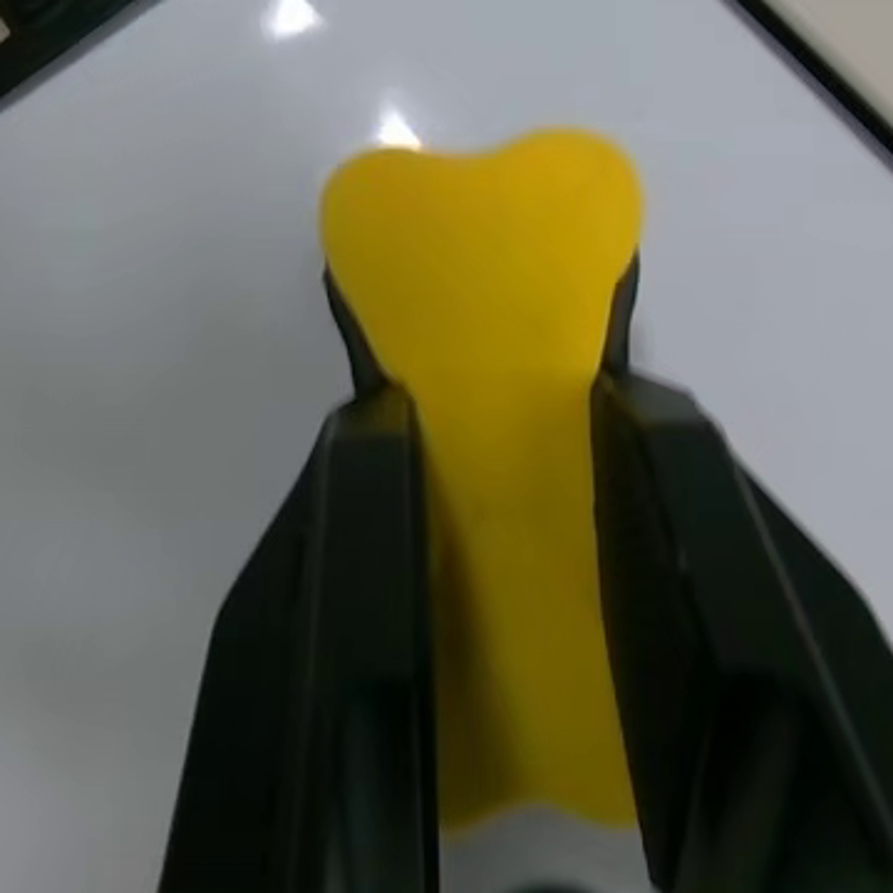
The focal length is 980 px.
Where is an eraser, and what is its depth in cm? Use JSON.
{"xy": [484, 286], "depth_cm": 10.2}
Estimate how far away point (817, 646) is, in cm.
6.4
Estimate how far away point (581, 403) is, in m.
0.10
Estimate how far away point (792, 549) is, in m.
0.07
